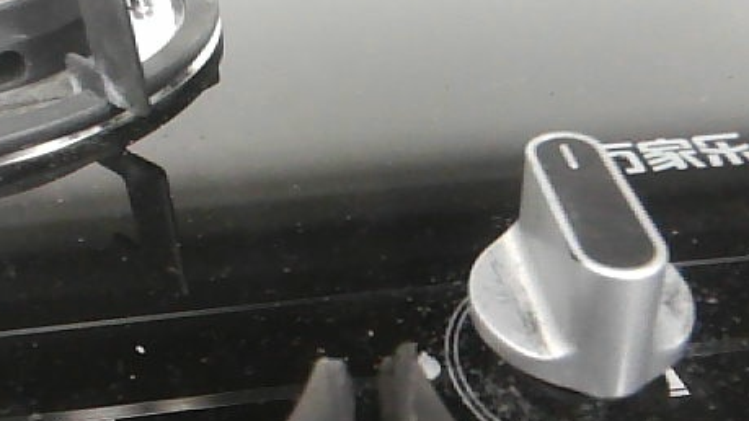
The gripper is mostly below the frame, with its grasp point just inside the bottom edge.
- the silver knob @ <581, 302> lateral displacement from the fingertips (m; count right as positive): 0.036
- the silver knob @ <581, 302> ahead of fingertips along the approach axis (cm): 2.0
